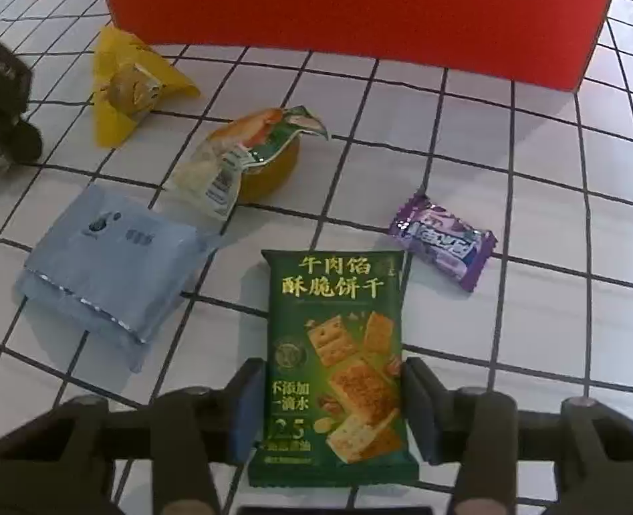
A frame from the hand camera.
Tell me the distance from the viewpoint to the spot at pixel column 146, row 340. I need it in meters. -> 0.165m
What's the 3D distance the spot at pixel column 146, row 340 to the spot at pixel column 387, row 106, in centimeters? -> 16.2cm
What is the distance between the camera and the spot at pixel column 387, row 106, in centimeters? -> 24.3cm
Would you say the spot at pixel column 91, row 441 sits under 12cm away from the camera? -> yes
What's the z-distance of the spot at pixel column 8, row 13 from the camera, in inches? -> 13.4in
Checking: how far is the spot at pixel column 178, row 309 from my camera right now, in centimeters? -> 18.8cm
